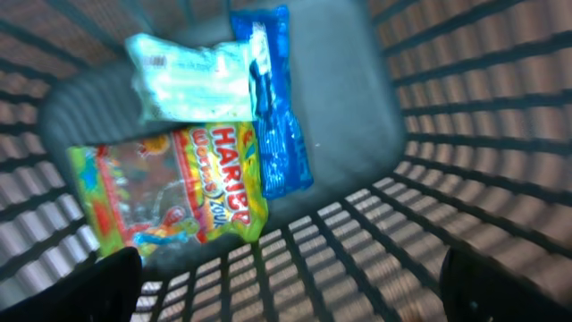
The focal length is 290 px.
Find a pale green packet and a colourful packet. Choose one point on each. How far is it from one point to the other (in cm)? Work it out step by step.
Pale green packet: at (191, 81), depth ≈ 29.0 cm
Colourful packet: at (170, 186), depth ≈ 30.1 cm
Gap in the image plane ≈ 10.9 cm
Depth gap = 30.1 - 29.0 = 1.1 cm
Total distance = √(gap in the image plane² + depth gap²) = √(10.9² + 1.1²) = 11.0 cm
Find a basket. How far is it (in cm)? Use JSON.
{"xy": [404, 169], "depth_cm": 34.8}
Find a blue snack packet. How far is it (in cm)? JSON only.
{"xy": [259, 26], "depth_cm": 30.1}
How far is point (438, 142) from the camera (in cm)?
30.5
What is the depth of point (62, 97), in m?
0.281
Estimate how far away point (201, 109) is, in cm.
29.6
